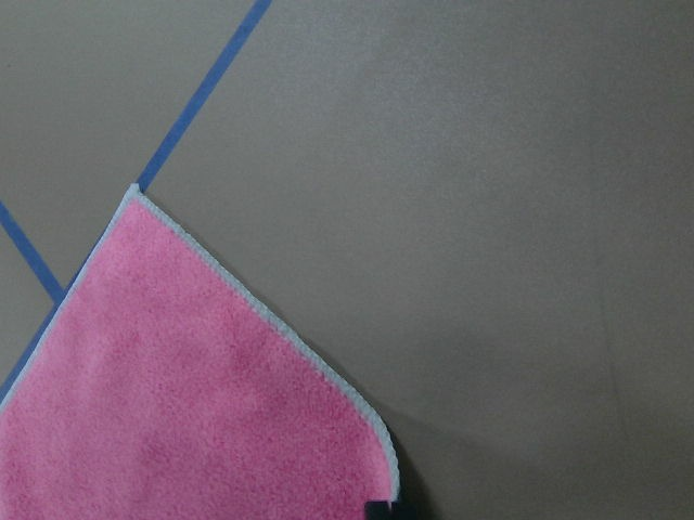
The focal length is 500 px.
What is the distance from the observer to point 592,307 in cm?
17.3

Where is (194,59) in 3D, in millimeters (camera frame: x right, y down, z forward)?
(-86, -112, 281)

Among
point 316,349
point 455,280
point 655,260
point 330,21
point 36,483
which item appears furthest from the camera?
point 36,483

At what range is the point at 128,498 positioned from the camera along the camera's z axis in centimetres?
24.1

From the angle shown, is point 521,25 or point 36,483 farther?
point 36,483

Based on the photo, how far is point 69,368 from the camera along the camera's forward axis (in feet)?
0.903

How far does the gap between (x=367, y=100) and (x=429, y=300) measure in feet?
0.316

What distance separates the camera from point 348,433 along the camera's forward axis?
198mm

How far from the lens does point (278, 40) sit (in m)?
0.257

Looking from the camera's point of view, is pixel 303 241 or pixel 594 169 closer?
pixel 594 169

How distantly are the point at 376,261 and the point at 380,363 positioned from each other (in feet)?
0.138

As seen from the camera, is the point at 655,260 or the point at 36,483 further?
the point at 36,483

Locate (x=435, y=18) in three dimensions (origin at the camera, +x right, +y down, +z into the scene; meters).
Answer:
(0.039, -0.105, 0.219)

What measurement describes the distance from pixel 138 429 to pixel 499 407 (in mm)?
173

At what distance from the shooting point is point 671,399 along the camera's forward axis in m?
0.158

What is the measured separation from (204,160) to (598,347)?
7.99 inches

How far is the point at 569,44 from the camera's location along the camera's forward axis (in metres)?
0.192

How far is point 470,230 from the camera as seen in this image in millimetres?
196

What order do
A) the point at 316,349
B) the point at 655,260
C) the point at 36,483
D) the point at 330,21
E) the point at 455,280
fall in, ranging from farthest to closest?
the point at 36,483, the point at 330,21, the point at 316,349, the point at 455,280, the point at 655,260

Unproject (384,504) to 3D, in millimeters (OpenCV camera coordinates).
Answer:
(14, 90, 183)

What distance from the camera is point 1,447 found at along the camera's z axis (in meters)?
0.290

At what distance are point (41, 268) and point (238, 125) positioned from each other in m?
0.160

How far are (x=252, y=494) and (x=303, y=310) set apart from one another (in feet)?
0.264
